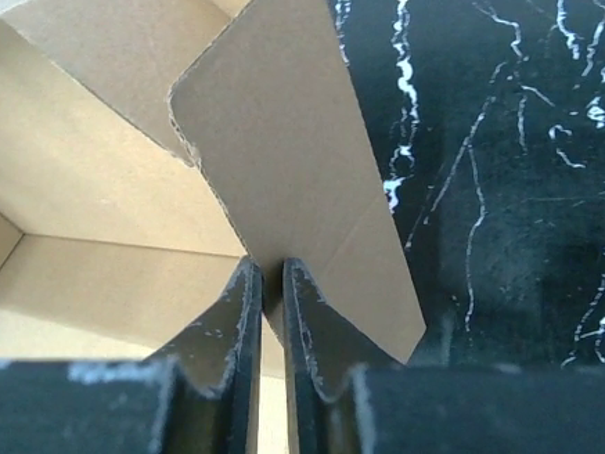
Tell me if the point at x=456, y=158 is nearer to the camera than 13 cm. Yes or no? No.
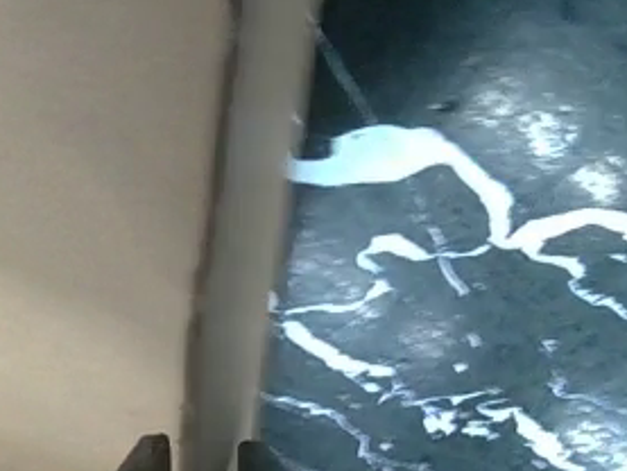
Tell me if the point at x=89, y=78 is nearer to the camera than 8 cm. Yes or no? No.
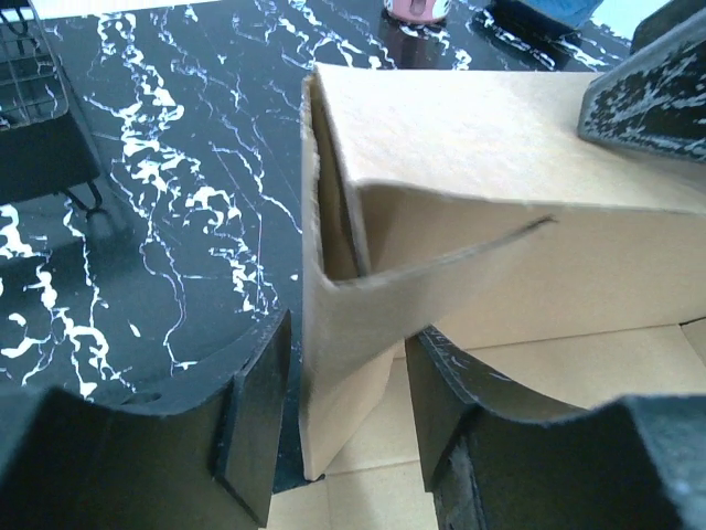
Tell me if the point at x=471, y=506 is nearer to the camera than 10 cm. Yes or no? Yes.
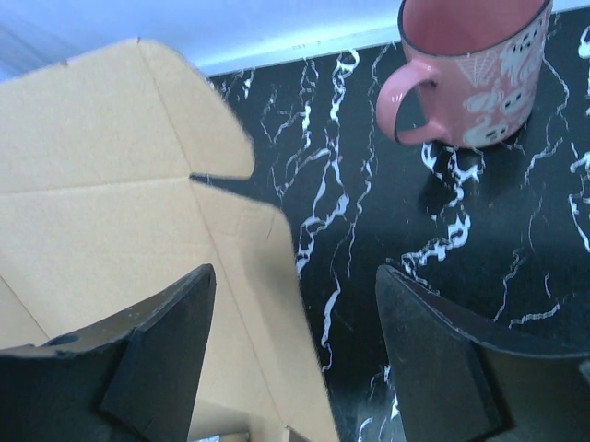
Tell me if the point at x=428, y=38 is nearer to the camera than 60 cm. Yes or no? Yes.
